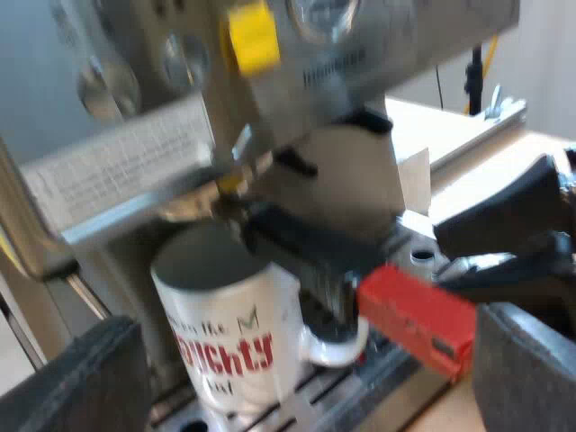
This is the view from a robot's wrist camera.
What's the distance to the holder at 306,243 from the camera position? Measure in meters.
about 0.228 metres

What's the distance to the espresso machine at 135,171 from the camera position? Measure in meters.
about 0.200 metres

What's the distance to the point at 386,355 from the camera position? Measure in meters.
about 0.363 metres

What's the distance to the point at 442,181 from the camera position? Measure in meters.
about 0.641 metres

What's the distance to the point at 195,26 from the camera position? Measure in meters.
about 0.197 metres

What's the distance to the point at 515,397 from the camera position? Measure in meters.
about 0.099 metres

